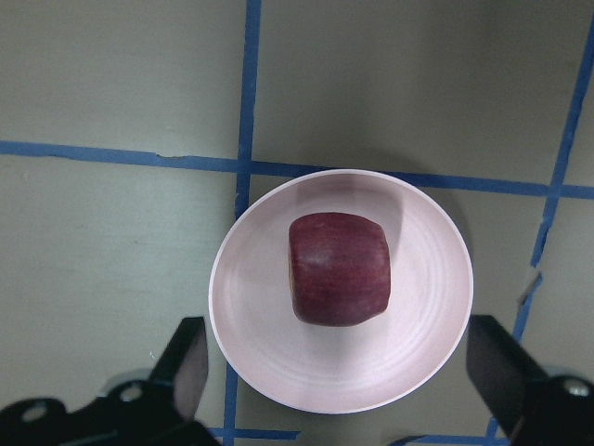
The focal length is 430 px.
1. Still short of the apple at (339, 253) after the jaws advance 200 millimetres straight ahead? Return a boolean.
False
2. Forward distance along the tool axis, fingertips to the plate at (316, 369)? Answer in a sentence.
Measured along the approach axis, the fingertips are short of the plate at (316, 369) by 0.182 metres.
